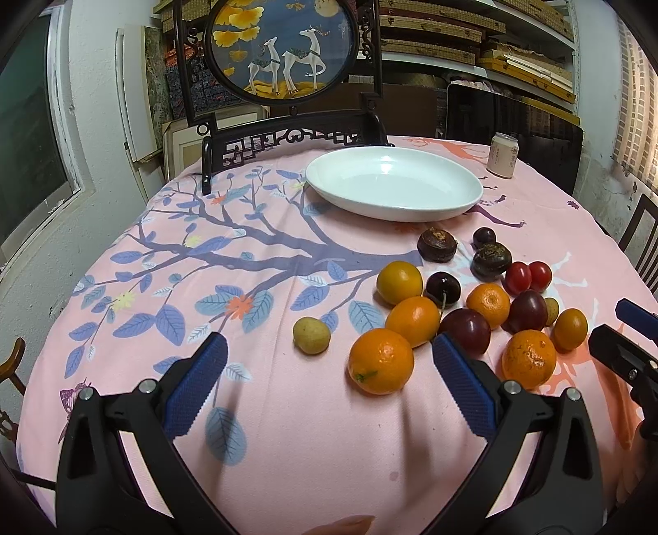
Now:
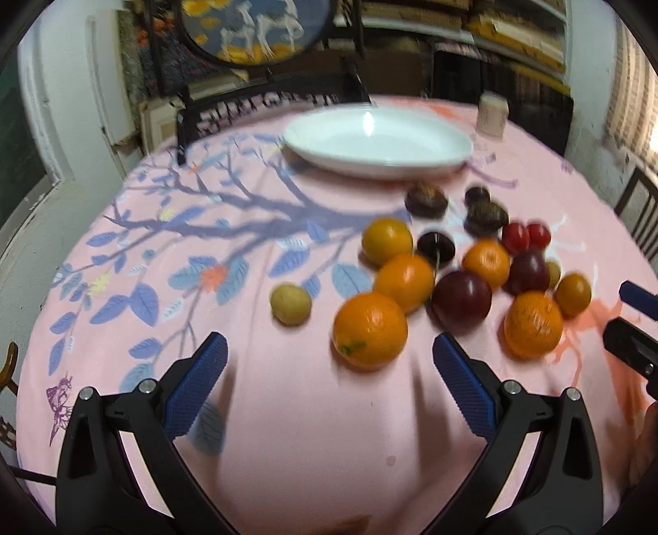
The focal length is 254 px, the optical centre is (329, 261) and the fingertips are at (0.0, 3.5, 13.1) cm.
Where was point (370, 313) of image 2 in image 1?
[382, 346]
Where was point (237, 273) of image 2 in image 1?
[262, 304]
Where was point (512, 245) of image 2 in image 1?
[514, 286]
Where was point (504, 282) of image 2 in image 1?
[503, 321]
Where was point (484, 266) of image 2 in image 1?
[486, 306]
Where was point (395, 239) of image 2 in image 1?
[406, 281]
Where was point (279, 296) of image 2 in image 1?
[302, 328]
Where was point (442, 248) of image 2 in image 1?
[448, 289]
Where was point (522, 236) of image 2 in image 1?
[524, 276]
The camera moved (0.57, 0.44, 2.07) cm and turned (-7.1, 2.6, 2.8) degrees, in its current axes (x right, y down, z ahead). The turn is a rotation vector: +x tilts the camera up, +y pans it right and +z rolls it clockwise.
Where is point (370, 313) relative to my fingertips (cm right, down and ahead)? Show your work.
In image 1: (382, 346)
Lens distortion: small
Without the rotation = (382, 346) rotated by (7.1, -2.6, -2.8) degrees = (372, 309)
Disparity in y = 309 - 313 = -4 px, too small to triangulate
Estimated depth ~ 11.9 cm
Right of the camera = (x - centre x) * depth / focal length = (370 - 329) * 11.9 / 254 = 1.9 cm
Down from the camera = (y - centre y) * depth / focal length = (313 - 261) * 11.9 / 254 = 2.4 cm
From the fingertips = (right, down, depth) - fingertips = (1.9, 2.4, 11.9) - (0.0, 3.5, 13.1) = (1.9, -1.1, -1.2) cm
Between the fingers? maybe
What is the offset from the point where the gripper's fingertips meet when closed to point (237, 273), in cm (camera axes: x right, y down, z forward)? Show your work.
In image 1: (262, 304)
Lens distortion: too large to triangulate
Estimated depth ~ 18.4 cm
Right of the camera ~ -7.0 cm
Down from the camera ~ 0.9 cm
From the fingertips = (right, down, depth) - fingertips = (-7.0, 0.9, 18.4) - (0.0, 3.5, 13.1) = (-7.0, -2.6, 5.3) cm
Between the fingers? no
